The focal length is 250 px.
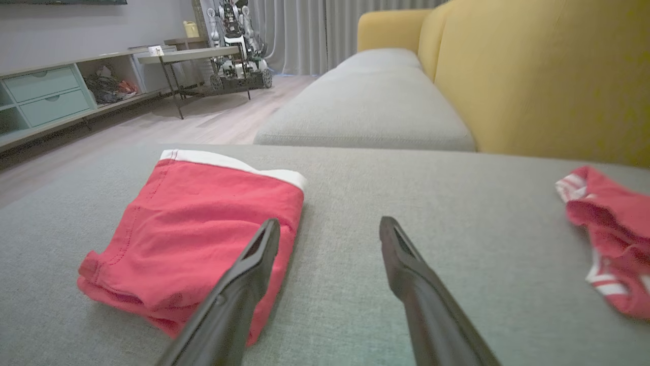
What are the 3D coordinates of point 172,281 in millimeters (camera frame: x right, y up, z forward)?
(-102, -52, 165)

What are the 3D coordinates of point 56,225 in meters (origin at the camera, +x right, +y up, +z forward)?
(-0.325, -0.027, 0.289)

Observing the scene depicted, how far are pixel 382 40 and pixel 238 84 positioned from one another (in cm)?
154.7

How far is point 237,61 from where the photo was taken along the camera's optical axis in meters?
2.69

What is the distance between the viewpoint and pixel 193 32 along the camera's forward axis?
8.551 ft

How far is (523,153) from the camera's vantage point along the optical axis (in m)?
0.50

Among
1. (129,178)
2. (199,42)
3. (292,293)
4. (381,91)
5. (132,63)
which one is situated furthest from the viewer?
(199,42)

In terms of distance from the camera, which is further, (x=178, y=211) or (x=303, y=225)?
(x=303, y=225)

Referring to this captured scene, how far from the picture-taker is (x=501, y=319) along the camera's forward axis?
0.552ft

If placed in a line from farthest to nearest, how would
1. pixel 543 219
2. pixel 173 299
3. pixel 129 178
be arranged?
1. pixel 129 178
2. pixel 543 219
3. pixel 173 299

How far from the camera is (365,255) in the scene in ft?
0.71

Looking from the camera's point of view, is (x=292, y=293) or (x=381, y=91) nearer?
(x=292, y=293)

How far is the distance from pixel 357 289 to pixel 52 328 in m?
0.24

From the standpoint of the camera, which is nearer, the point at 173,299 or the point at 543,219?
the point at 173,299

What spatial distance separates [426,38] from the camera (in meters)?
1.78

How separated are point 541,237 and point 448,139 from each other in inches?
15.85

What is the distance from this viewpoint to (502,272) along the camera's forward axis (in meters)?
0.20

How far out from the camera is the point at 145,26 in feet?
7.81

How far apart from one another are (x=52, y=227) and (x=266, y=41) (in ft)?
13.12

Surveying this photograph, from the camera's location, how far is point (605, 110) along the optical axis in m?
0.41

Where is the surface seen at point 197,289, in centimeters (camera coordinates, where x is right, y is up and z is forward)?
(-8.3, -5.6, 16.1)

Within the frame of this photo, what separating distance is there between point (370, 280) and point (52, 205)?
0.44m

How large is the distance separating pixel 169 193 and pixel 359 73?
1.05 metres
